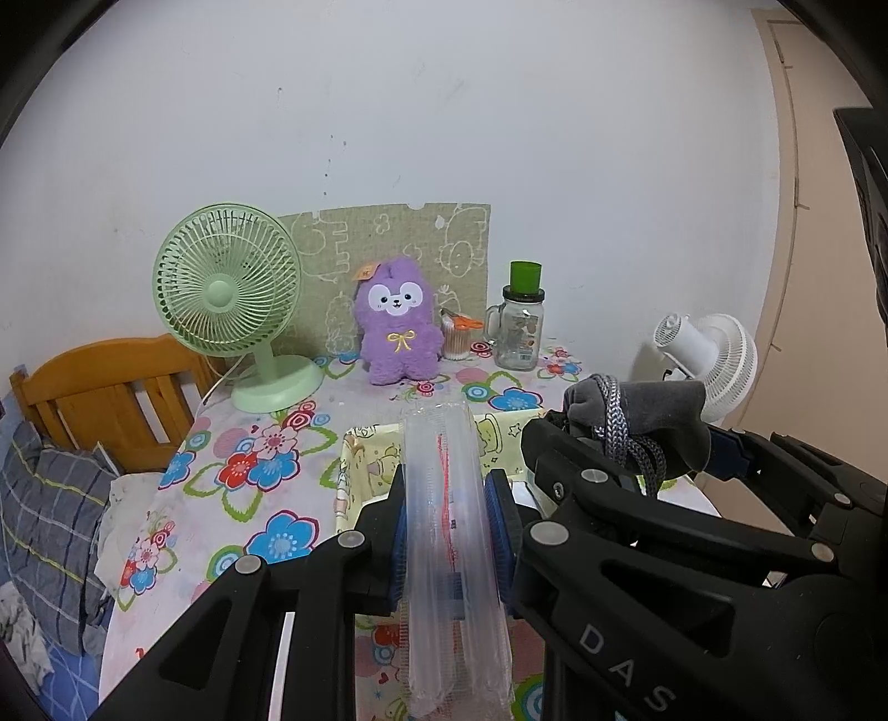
Suppose the green lid is rotated so it points at the green desk fan. Does it then point right or left in the camera's view?
left
Measuring each object's horizontal distance from the right edge of the image, which is farther, the green lid or the green desk fan?
the green desk fan
Suppose one were moved onto the camera's line of sight to the other, both keeping their distances. Which of the green desk fan or the purple plush toy would be blocked?
the purple plush toy
Which of the green desk fan or the green lid could a straight wire from the camera reach only using the longer length?
the green lid
